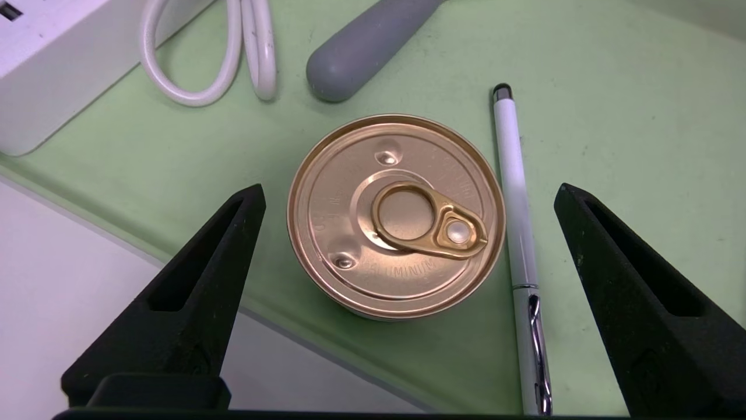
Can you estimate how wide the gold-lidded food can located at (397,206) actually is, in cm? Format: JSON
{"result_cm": 7}
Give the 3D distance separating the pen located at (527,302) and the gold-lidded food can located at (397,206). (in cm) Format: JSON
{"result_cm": 6}
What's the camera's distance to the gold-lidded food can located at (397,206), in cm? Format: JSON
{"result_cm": 12}
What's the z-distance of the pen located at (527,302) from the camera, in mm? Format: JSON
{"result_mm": 137}
